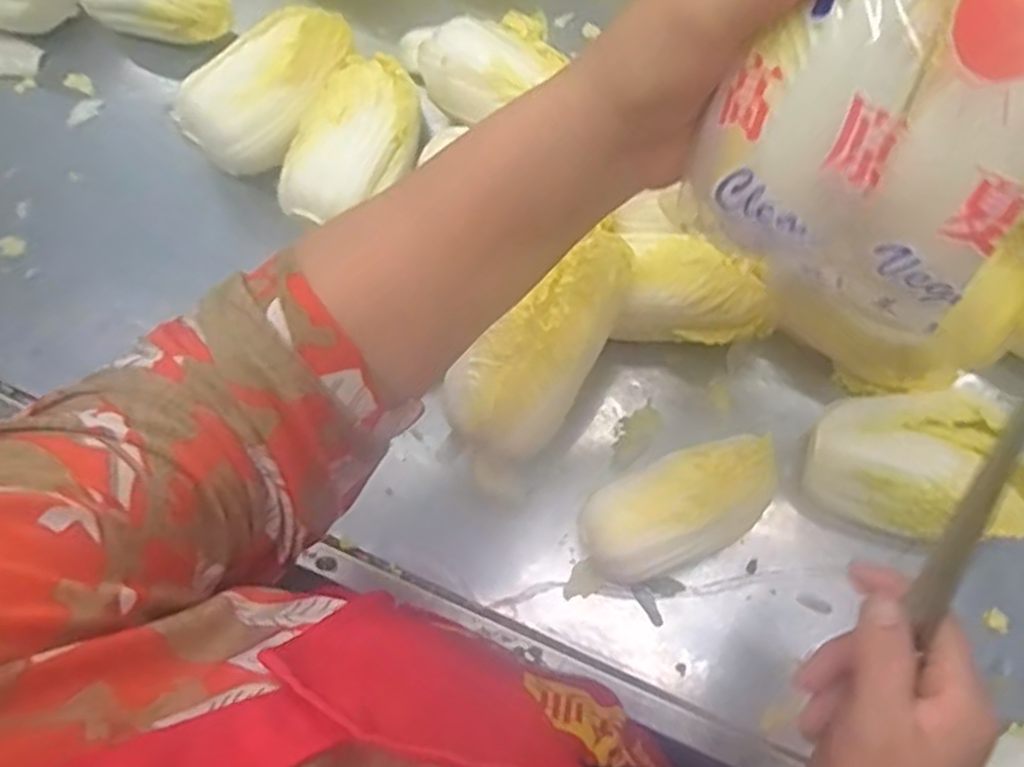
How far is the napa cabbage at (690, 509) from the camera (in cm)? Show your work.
Opposite edges: (583, 555), (777, 468)
Physical size: about 14.0 cm
Apparent size = sqrt((777 - 583)^2 + (555 - 468)^2) = 213 px
Focal length: about 780 px
Distance = focal length * physical size / apparent size = 780 * 14.0 / 213 = 51.3 cm
